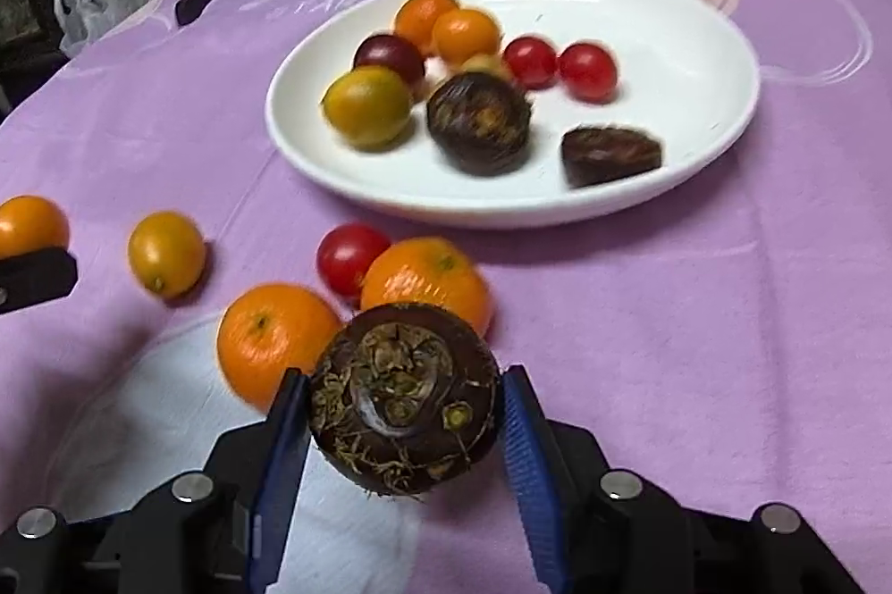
If a horizontal line sweeps up the photo from its bottom edge, which would it touch first, the dark brown fruit seen at column 408, row 383 or the tomato seen at column 349, row 250? Return JSON. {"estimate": "the dark brown fruit"}
Trimming one side off the image so that the tangerine seen at column 274, row 327 stays in, which side goes, the right or left? Return JSON. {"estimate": "right"}
Which way should I push the tangerine seen at column 274, row 327 to get it closer to the dark brown fruit seen at column 408, row 383: left or right, from the camera's view? Return JSON. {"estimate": "right"}
Hooking the white plate seen at column 686, row 64 and towing it rightward across the picture would take it which way, away from the centre or toward the centre? Return JSON. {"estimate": "away from the centre"}
